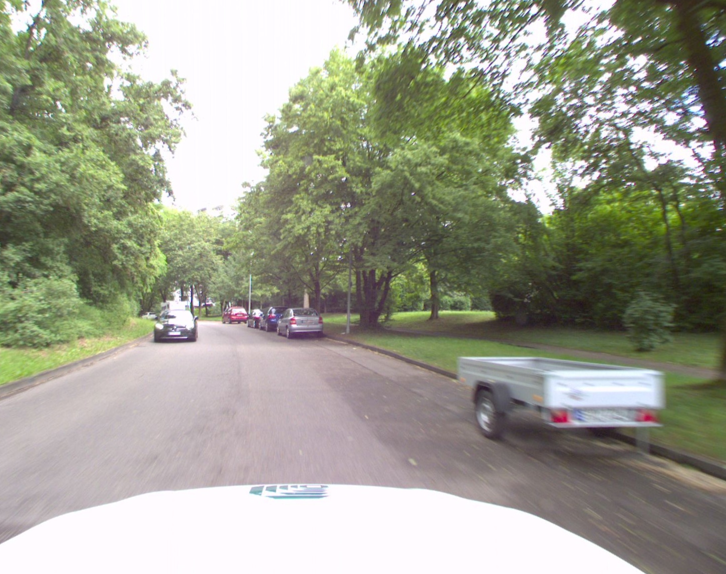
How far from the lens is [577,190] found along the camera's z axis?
22.5 metres

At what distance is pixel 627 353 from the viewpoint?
52.6ft

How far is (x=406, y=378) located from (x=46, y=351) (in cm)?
944

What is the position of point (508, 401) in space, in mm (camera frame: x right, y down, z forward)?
(1637, 1341, 6033)

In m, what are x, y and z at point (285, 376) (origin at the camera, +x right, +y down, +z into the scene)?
(-1.71, 1.88, 10.14)

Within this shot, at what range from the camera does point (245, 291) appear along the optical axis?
49.0 meters

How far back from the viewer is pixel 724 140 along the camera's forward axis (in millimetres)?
7746

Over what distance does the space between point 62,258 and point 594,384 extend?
17.1 m

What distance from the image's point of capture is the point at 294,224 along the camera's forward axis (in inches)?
738

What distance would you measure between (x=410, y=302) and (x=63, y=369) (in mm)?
31610

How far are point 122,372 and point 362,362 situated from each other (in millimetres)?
5920

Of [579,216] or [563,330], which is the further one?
[579,216]

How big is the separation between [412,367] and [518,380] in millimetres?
6402

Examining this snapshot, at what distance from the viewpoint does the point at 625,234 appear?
74.6ft

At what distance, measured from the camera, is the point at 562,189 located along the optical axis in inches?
958

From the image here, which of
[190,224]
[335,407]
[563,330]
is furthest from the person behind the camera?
[190,224]

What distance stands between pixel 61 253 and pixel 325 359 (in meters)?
11.8

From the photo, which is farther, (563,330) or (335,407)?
(563,330)

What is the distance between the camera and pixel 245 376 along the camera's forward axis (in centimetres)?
1002

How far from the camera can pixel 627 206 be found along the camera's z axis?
24780 mm

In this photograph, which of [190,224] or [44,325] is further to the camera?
[190,224]

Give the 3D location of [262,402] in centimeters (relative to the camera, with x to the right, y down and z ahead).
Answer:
(-162, 179, 740)

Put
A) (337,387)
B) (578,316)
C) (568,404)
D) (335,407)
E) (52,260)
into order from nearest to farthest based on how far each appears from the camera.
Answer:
(568,404) → (335,407) → (337,387) → (52,260) → (578,316)
